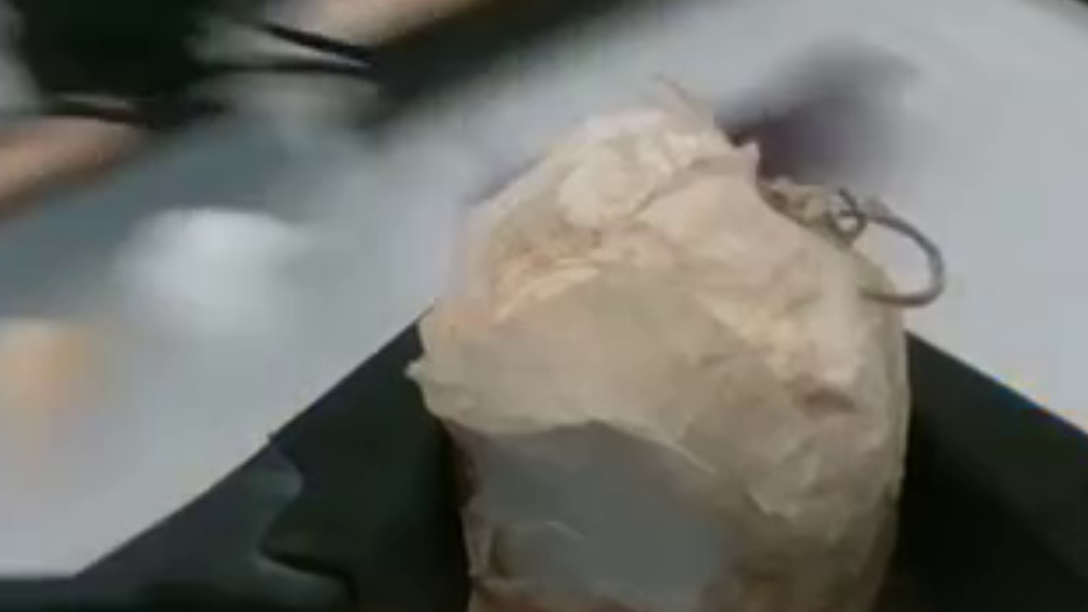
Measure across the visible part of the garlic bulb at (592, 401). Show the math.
True size ~ 3.7 cm
Edge pixels: (410, 369), (903, 458)
Size in pixels = sqrt((903 - 410)**2 + (458 - 369)**2) = 501 px
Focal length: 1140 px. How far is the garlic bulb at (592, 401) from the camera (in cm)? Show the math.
Distance = focal length * true size / size in pixels = 1140 * 3.7 / 501 = 8.4 cm
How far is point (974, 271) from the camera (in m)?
0.36
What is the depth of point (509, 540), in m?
0.08
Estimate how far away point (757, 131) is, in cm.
45.4
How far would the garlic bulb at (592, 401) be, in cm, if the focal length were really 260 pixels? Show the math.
Distance = focal length * true size / size in pixels = 260 * 3.7 / 501 = 1.9 cm
